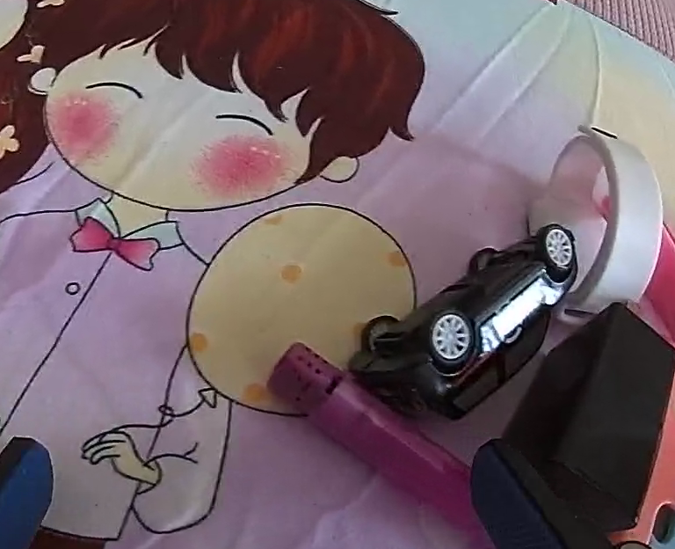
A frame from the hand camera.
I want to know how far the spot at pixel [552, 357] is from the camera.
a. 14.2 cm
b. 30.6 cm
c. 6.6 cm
a
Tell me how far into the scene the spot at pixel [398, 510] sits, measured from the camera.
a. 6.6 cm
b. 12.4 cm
b
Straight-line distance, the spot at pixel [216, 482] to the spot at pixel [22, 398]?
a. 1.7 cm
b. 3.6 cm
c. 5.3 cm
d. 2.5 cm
c
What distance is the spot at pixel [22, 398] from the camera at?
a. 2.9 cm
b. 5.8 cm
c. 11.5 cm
c
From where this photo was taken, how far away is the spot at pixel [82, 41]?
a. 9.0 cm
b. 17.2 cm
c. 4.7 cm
b
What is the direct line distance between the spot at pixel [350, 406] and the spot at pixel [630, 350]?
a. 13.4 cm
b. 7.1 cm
b
